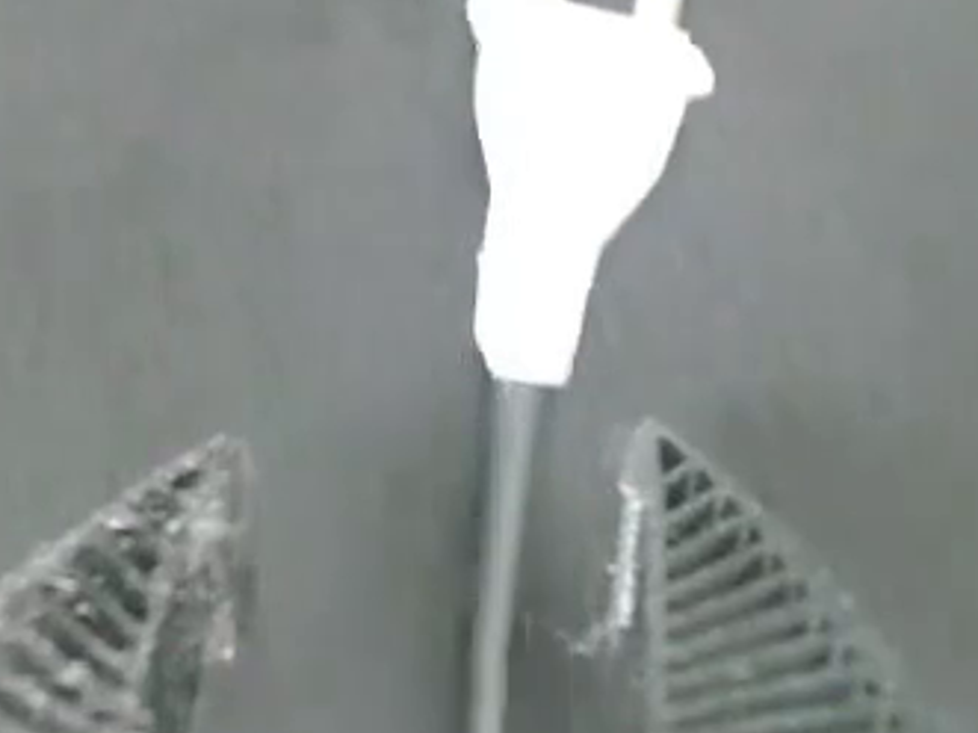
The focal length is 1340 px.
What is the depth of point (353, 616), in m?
0.155
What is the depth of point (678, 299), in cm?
15.5
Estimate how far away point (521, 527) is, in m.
0.156
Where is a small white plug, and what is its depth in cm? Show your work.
Pixel: (583, 90)
Edges: (477, 124), (680, 119)
Span in pixels = sqrt((680 - 477)^2 + (124 - 119)^2) = 203 px
Physical span ≈ 2.3 cm
Depth = focal length * physical span / span in pixels = 1340 * 2.3 / 203 = 15.2 cm
